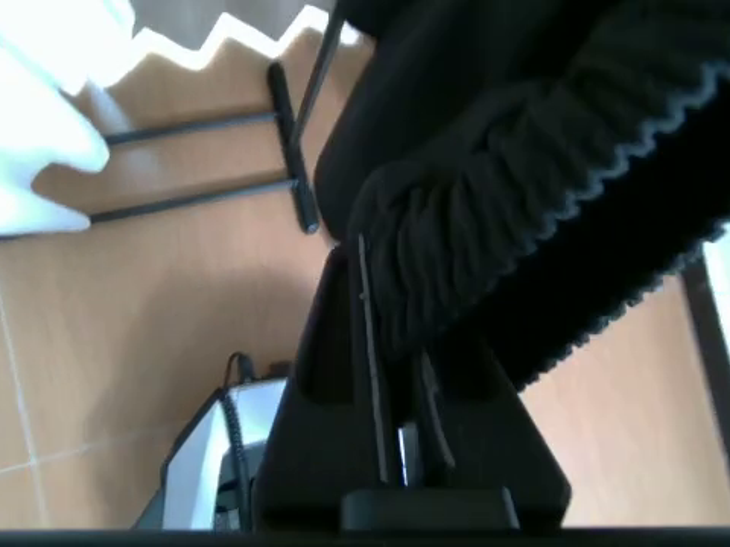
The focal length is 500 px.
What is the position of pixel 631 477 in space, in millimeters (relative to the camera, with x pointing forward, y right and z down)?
(1328, 701, 538)

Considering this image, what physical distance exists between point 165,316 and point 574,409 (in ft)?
3.414

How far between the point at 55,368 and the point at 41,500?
0.912ft

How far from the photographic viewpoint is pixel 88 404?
1.037 m

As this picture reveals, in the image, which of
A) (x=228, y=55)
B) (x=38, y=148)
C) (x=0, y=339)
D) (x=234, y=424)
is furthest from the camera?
(x=228, y=55)

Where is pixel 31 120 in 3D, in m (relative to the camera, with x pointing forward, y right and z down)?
(0.553, -0.383, -0.176)

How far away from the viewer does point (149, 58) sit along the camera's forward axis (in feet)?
3.683

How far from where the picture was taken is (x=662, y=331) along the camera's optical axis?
55.56 inches

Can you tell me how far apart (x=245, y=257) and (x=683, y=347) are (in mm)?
1224

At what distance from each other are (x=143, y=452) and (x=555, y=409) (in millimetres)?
1000

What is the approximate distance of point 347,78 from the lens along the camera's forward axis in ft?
4.129

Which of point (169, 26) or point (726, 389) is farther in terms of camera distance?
point (726, 389)

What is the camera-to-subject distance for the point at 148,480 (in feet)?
3.478

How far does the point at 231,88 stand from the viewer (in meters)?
1.165

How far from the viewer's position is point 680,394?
4.590ft

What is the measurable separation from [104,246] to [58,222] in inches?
17.01

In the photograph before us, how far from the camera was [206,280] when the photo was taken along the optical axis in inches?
43.64

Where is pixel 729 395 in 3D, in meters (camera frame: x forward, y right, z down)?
(1.385, 0.991, 0.334)

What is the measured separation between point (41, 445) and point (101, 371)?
192 mm

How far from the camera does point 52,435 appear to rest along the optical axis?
1018mm

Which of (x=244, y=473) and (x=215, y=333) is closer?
(x=244, y=473)

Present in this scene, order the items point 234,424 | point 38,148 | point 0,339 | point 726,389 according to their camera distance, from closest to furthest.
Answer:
point 38,148
point 234,424
point 0,339
point 726,389
